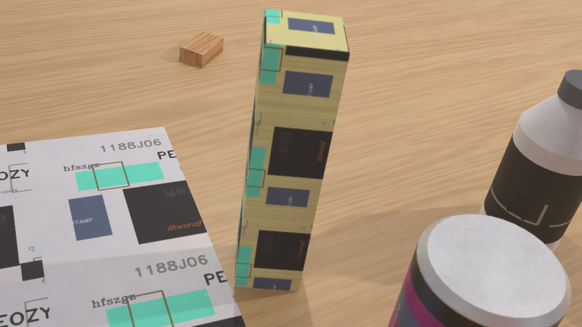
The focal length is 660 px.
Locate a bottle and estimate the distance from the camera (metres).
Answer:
[550, 161], 0.431 metres

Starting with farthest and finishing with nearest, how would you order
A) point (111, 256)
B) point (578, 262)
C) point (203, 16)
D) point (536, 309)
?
point (203, 16), point (578, 262), point (111, 256), point (536, 309)

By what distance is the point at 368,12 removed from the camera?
77.6cm

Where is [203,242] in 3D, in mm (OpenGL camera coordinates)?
(-60, -54, -448)

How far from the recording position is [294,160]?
1.177 ft

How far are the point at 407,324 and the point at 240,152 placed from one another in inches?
9.71

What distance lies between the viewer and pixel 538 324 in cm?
28.9

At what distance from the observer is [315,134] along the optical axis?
1.144 ft

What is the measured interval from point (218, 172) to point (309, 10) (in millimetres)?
320

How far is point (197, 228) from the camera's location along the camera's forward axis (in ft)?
1.50

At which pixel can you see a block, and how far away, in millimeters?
(201, 49), 627 millimeters

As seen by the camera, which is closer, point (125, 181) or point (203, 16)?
point (125, 181)

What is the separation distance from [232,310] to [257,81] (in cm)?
14.6

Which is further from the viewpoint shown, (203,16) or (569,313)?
(203,16)

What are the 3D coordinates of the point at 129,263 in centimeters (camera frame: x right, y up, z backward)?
(-10.4, -6.4, -42.5)

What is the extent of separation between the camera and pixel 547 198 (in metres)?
0.45

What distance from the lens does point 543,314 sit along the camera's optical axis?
0.29m

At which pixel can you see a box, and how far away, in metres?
(288, 145), 0.352 metres

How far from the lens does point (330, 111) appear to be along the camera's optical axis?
0.34 meters

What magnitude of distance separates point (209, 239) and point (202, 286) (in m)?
0.04
